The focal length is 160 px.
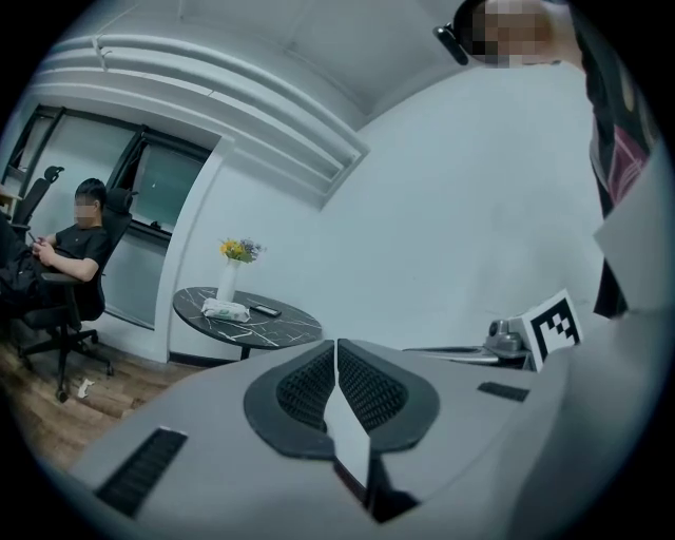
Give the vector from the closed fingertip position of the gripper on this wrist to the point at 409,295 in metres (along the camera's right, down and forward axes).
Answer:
(0.308, 0.074, 0.522)

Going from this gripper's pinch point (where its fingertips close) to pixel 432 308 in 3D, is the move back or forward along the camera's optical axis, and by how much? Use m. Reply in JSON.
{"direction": "forward", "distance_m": 0.433}

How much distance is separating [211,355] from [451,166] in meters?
1.95

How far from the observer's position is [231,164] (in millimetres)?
1016

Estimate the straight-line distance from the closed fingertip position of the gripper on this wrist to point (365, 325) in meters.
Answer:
0.71

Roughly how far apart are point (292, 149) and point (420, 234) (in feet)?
4.52

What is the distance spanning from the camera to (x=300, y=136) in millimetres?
1161

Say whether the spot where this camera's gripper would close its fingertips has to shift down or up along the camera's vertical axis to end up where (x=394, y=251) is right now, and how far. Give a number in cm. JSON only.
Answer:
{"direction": "up", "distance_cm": 12.4}

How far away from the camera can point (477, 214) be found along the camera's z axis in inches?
18.98

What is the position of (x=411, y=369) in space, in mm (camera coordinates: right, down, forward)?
(35, 47, 61)

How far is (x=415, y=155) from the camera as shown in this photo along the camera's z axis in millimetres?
783

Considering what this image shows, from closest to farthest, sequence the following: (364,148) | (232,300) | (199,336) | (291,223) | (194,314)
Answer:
(194,314)
(232,300)
(199,336)
(364,148)
(291,223)

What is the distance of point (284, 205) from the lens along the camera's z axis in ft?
4.29

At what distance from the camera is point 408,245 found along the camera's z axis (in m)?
0.70

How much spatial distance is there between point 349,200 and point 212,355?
161.3cm

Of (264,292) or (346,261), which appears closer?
(346,261)

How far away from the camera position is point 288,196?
1319 mm

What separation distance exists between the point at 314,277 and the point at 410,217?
820 mm

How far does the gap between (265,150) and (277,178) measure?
0.961 feet

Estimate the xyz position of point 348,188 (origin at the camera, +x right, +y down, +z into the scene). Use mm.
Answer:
(110, -647, 1243)

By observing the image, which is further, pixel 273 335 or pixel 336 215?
pixel 336 215

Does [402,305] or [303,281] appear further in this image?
[303,281]

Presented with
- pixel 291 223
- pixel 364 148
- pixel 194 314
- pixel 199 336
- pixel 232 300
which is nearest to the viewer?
pixel 194 314

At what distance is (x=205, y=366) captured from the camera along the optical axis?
0.90 m

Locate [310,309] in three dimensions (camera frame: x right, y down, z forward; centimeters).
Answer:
(-18.8, 33.3, 117.8)

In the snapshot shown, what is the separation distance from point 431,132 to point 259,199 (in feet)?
4.36

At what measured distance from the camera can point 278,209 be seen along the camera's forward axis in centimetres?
128.4
